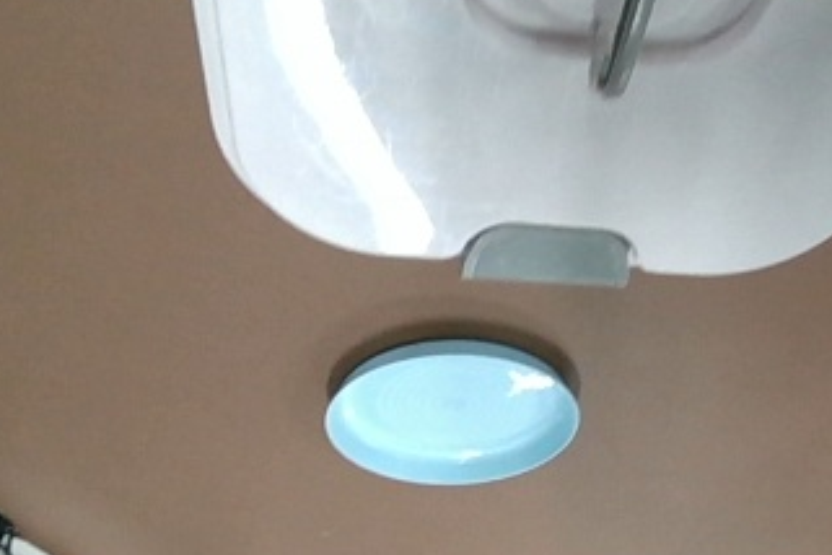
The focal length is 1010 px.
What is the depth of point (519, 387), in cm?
73.2
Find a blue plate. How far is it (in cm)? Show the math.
Pixel: (434, 413)
Edges: (327, 412), (579, 412)
Apparent span = 579 - 327 = 252 px
Physical span: about 18.3 cm
Depth = focal length * physical span / apparent span = 1010 * 18.3 / 252 = 73.3 cm
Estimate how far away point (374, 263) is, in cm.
61.3
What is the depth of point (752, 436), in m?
0.831
